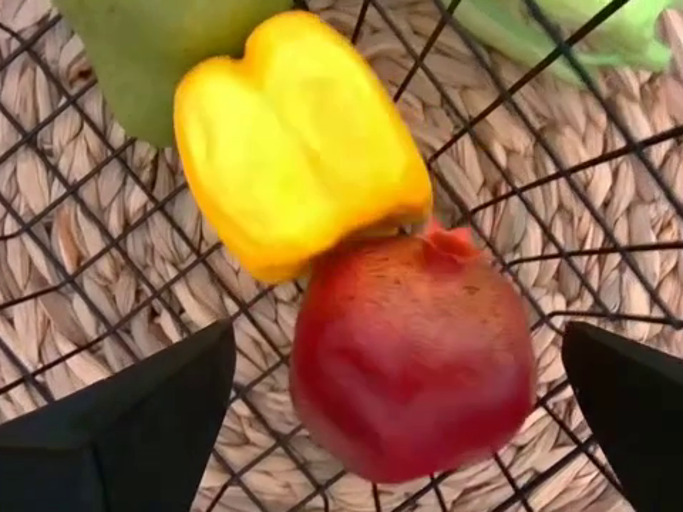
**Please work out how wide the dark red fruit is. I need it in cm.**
6.5cm

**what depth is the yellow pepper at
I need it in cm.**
11.7cm

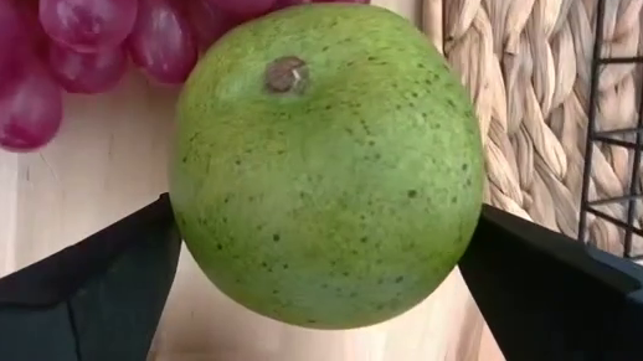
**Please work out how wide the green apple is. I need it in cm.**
6.2cm

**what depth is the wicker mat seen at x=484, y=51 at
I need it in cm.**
13.9cm

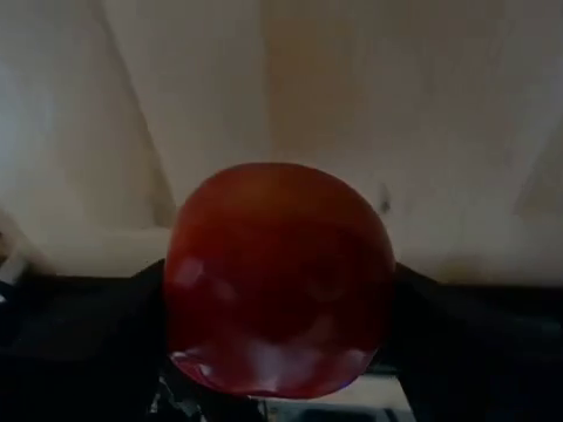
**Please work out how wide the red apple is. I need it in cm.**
5.1cm

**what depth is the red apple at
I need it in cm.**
7.6cm

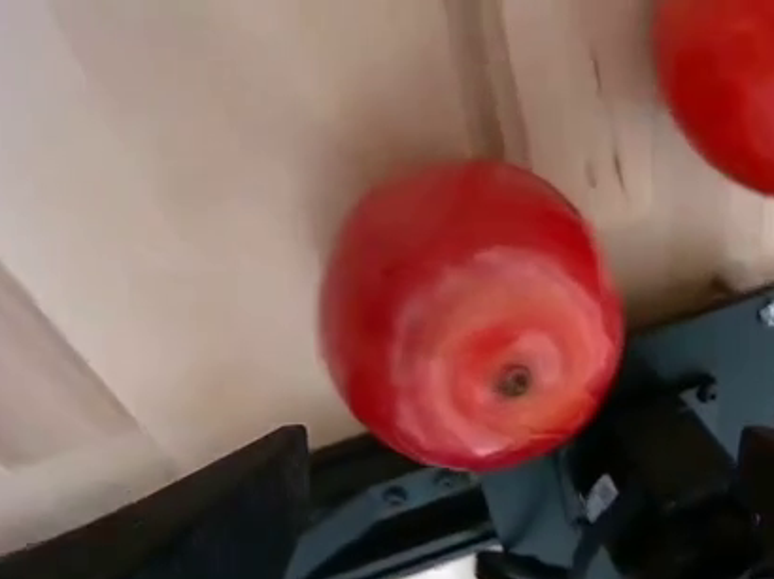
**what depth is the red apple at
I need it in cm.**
12.1cm

